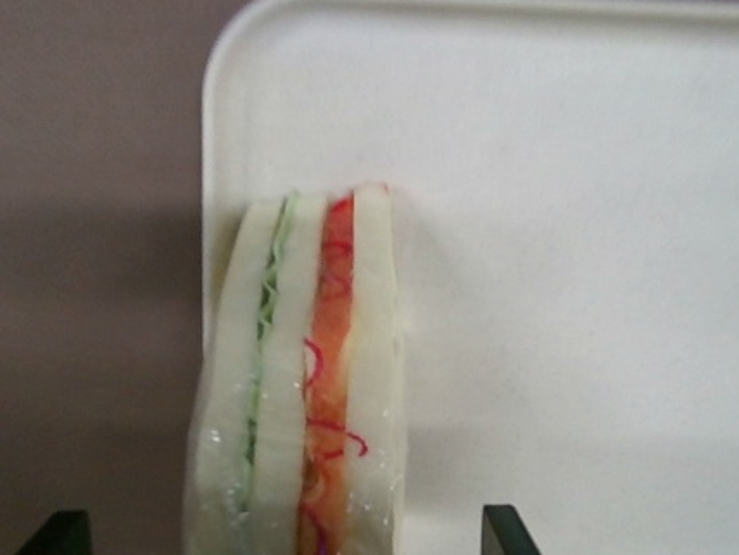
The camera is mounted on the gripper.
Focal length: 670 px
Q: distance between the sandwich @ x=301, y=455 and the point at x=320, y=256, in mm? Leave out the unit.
64

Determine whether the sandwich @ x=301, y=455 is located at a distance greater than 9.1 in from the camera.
No

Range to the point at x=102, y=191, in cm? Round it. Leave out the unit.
23

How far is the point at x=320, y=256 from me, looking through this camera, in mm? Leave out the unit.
190

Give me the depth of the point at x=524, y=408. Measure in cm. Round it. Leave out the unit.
23

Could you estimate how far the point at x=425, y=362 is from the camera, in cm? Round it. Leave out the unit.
23

